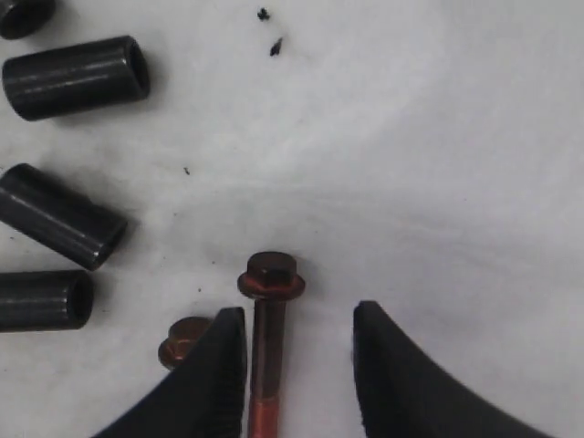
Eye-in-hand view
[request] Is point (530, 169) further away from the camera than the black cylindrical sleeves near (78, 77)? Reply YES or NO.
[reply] YES
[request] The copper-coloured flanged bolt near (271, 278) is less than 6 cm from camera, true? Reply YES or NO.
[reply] NO
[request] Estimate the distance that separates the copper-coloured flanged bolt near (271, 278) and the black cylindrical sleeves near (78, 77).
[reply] 76 mm
